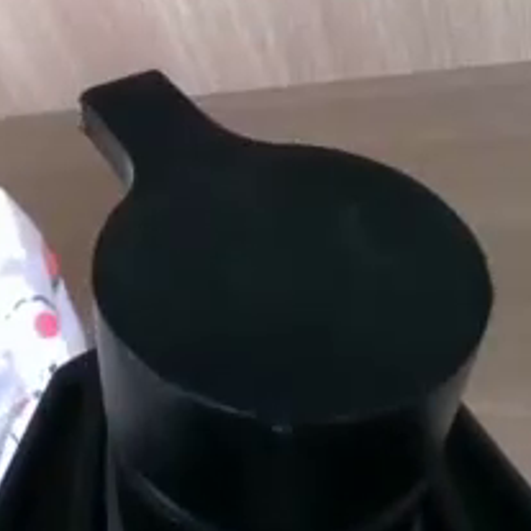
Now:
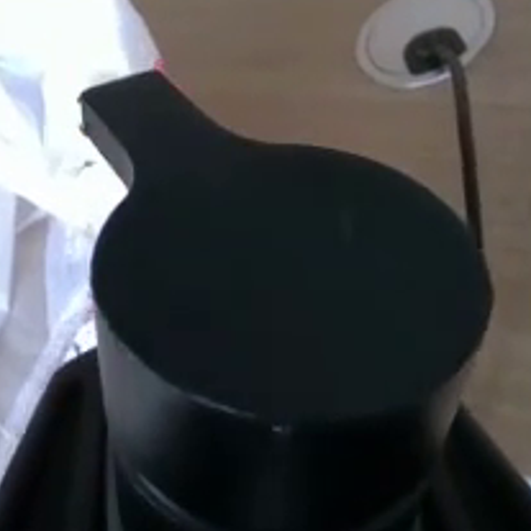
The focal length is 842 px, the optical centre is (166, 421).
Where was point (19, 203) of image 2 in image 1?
out of view
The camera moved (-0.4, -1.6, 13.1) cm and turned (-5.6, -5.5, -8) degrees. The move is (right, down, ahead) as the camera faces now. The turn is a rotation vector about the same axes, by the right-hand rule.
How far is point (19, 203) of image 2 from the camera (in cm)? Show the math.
Same point in image 1: out of view, so can't triangulate
Depth ≈ 37.7 cm
